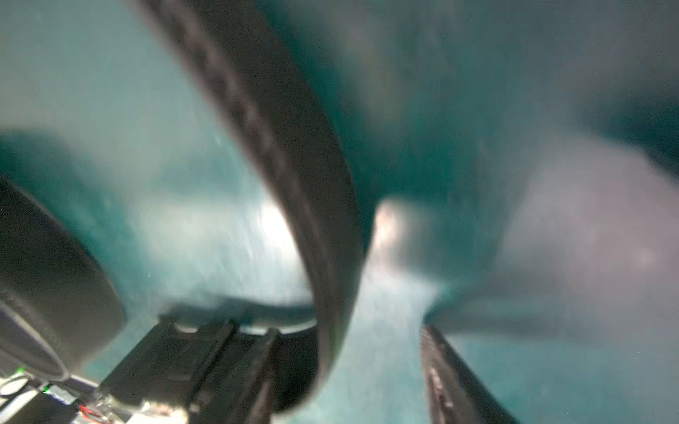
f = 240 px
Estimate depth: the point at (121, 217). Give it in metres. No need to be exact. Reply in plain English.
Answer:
The point at (121, 217) appears at a camera distance of 0.12 metres.
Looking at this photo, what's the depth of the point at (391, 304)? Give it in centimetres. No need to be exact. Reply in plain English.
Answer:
The distance from the camera to the point at (391, 304) is 10 centimetres.
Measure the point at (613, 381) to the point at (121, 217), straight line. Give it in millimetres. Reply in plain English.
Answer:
Straight-line distance, the point at (613, 381) to the point at (121, 217): 220 millimetres.
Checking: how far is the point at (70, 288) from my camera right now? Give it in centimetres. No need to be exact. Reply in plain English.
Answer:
The range from the camera to the point at (70, 288) is 14 centimetres.
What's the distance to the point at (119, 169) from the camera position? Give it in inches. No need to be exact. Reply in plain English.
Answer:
The range from the camera to the point at (119, 169) is 4 inches.
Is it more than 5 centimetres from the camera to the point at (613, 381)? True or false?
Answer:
True.
